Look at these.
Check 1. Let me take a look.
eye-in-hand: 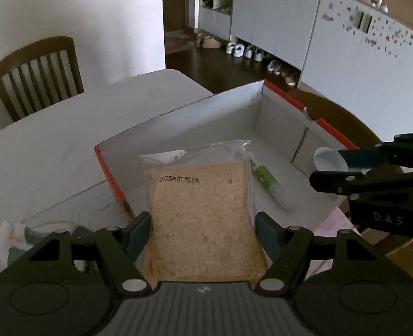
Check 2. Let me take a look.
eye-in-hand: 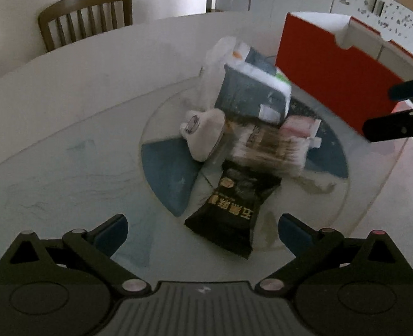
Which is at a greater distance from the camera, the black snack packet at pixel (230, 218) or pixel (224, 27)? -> pixel (224, 27)
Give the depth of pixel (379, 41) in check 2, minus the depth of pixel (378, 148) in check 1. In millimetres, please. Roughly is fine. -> 192 mm
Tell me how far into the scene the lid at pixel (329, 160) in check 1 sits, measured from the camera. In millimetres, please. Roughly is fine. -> 198 mm
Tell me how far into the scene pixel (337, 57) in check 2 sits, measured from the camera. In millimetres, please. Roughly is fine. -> 257 mm
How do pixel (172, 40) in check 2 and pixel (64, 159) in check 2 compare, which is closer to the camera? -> pixel (64, 159) in check 2
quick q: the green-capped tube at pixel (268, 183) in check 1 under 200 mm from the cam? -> no
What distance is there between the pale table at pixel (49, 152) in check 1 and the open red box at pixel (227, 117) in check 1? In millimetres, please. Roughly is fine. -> 338 mm
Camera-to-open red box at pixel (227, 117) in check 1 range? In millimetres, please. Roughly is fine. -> 360 mm
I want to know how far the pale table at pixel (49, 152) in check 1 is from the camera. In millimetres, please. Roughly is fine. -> 375 mm
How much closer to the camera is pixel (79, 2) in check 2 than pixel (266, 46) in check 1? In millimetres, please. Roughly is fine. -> 1278 mm
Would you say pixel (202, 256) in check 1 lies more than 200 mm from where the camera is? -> no
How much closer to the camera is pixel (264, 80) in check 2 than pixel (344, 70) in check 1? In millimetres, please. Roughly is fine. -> 1205 mm
